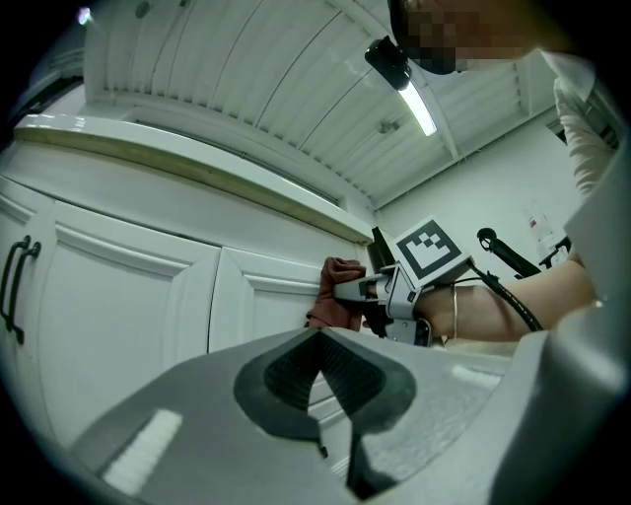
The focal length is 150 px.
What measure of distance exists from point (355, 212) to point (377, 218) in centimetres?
79.7

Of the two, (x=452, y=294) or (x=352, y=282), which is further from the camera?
(x=352, y=282)

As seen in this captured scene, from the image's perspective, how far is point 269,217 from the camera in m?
0.253

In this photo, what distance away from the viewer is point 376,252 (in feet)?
6.683

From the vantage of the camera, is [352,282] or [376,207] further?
[376,207]

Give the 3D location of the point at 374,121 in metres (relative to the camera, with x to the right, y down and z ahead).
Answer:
(0.835, -1.867, 1.625)

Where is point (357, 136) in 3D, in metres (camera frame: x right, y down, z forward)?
(0.636, -1.768, 1.875)

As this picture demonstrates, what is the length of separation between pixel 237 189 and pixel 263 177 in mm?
49

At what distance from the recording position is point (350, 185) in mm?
2788

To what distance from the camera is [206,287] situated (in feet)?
0.503

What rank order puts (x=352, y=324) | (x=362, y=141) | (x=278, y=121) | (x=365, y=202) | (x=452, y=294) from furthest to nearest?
(x=365, y=202)
(x=362, y=141)
(x=278, y=121)
(x=352, y=324)
(x=452, y=294)

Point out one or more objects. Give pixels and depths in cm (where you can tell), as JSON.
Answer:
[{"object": "cloth", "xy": [340, 313], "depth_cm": 22.1}, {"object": "cabinet", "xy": [129, 297]}]

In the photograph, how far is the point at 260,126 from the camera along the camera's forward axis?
173.6 cm

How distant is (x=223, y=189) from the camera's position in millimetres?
210

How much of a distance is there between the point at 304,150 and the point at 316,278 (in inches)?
100.89

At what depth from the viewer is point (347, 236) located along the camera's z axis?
365 mm

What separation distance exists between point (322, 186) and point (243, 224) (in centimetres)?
254.8

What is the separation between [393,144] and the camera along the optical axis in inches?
75.50
